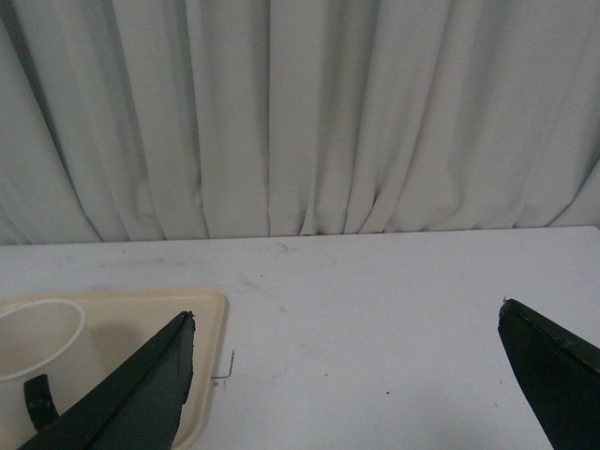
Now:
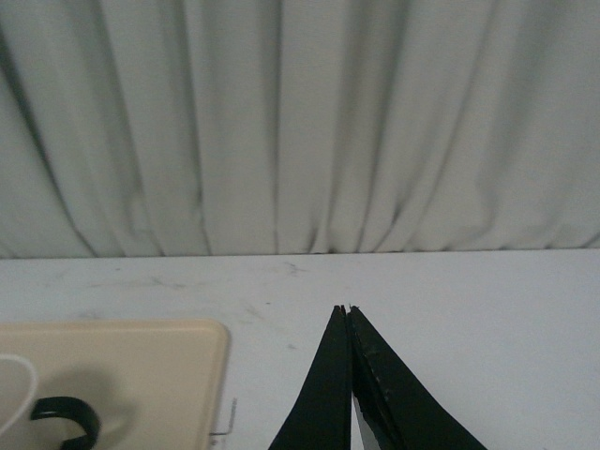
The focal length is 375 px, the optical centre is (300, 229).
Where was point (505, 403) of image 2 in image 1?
[469, 350]
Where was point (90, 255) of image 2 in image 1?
[97, 240]
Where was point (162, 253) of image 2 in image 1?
[164, 237]
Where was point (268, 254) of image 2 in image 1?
[261, 236]
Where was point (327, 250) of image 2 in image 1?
[315, 232]
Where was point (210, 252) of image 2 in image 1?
[208, 235]
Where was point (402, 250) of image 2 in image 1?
[383, 231]
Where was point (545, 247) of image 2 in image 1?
[512, 226]
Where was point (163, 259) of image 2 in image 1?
[165, 242]
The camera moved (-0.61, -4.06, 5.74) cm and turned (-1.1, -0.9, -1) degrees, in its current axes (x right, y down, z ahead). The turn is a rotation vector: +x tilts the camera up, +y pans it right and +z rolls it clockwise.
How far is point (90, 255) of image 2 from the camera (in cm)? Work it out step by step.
Same point in image 1: (97, 240)
Lens distortion: small
Without the rotation = (97, 240) rotated by (1.1, 0.9, 1) degrees = (105, 229)
Parallax in y = 229 - 255 = -26 px
Pixels from centre = 229 - 229 = 0 px
Depth = (focal length × move down - pixels from centre × move ahead) / parallax = (375 × (-4.06) - 0 × 5.74) / (-26) = (-1522.5 - 0) / (-26) = -1522.5 / (-26) = 58.6 cm
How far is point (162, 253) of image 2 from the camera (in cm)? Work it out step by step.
Same point in image 1: (164, 237)
Lens distortion: small
Without the rotation = (164, 237) rotated by (1.1, 0.9, 1) degrees = (171, 227)
Parallax in y = 227 - 253 = -26 px
Pixels from centre = 227 - 229 = -2 px
Depth = (focal length × move down - pixels from centre × move ahead) / parallax = (375 × (-4.06) - (-2) × 5.74) / (-26) = (-1522.5 - (-11.48)) / (-26) = -1511.02 / (-26) = 58.1 cm
